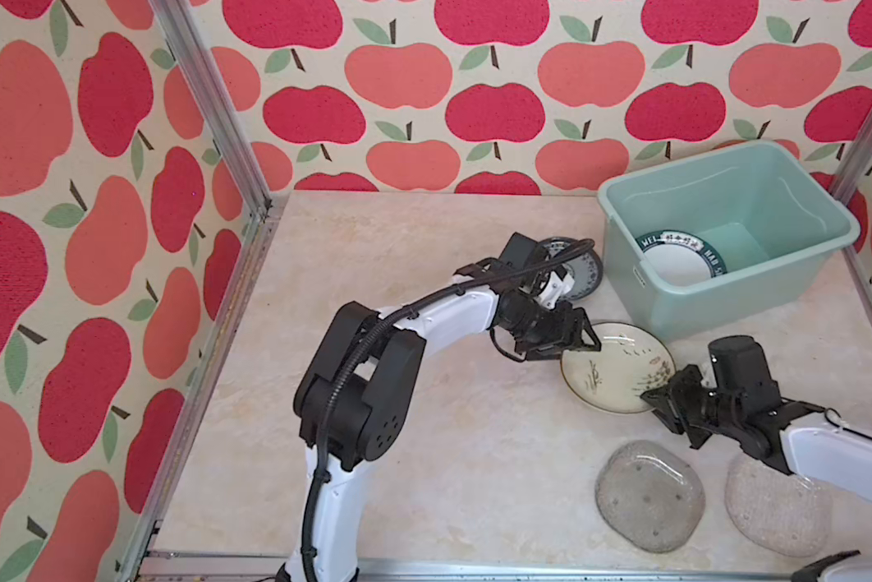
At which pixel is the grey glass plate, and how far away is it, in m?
(649, 496), 0.867 m
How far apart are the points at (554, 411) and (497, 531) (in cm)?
20.0
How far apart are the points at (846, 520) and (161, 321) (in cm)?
103.6
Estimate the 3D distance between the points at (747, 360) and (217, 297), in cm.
93.8
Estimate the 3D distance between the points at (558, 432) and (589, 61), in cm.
62.7
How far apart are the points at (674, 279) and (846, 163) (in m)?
0.575
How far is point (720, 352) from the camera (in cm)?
74.2
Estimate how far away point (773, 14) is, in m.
0.980
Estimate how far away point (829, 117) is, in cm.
112.4
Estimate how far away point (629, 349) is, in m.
0.971
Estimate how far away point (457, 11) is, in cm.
97.9
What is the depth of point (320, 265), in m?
1.136
